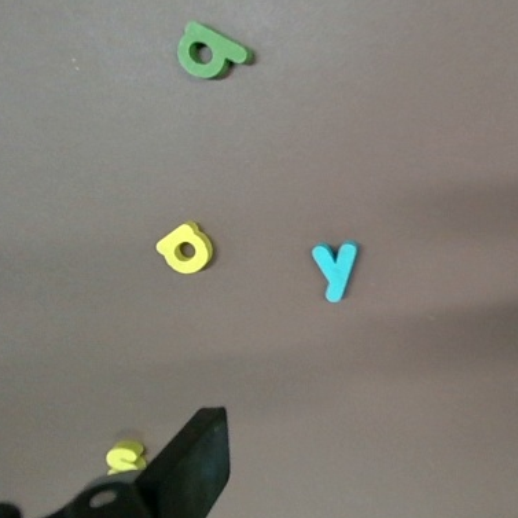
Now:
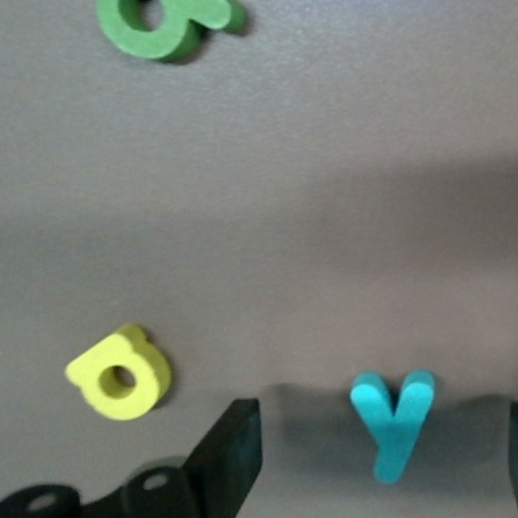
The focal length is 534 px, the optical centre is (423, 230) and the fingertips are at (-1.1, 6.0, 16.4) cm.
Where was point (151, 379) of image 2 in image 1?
[204, 249]
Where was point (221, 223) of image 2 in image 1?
[241, 163]
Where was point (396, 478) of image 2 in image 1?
[338, 299]
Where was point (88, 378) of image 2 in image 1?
[168, 250]
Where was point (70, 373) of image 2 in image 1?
[158, 247]
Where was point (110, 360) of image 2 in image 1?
[181, 239]
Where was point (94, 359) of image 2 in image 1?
[172, 238]
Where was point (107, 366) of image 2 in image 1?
[179, 242]
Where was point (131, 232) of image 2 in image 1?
[191, 170]
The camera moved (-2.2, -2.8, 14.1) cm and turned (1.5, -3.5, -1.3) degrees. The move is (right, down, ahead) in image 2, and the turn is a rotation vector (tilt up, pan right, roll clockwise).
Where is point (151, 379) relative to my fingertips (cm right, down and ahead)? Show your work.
Match in image 1: (204, 249)
Lens distortion: small
Without the rotation = (204, 249) rotated by (-1.5, 3.5, 1.3) degrees = (240, 258)
Shift in y = 258 - 379 = -121 px
Pixels from centre = 258 - 230 = 28 px
Depth = (focal length · move down - pixels from centre · move ahead) / shift = (534 · (-2.8) - 28 · 14.1) / (-121) = (-1495.2 - 394.8) / (-121) = -1890 / (-121) = 15.6 cm
Right of the camera ≈ -8.0 cm
Down from the camera ≈ 4.5 cm
Offset = (right, down, depth) - fingertips = (-8.0, 4.5, 15.6) - (-1.1, 6.0, 16.4) = (-6.9, -1.5, -0.8) cm
Between the fingers? no
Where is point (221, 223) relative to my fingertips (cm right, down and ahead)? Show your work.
Match in image 1: (241, 163)
Lens distortion: small
Without the rotation = (241, 163) rotated by (-1.5, 3.5, 1.3) degrees = (279, 175)
Shift in x = 279 - 221 = 58 px
Pixels from centre = 279 - 423 = -144 px
Depth = (focal length · move right - pixels from centre · move ahead) / shift = (534 · (-2.2) - (-144) · 14.1) / 58 = (-1174.8 - (-2030.4)) / 58 = 855.6 / 58 = 14.8 cm
Right of the camera = (x - centre x) · depth / focal length = (221 - 423) · 14.8 / 534 = -5.6 cm
Down from the camera = (y - centre y) · depth / focal length = (223 - 230) · 14.8 / 534 = -0.2 cm
Offset = (right, down, depth) - fingertips = (-5.6, -0.2, 14.8) - (-1.1, 6.0, 16.4) = (-4.5, -6.2, -1.6) cm
Between the fingers? no
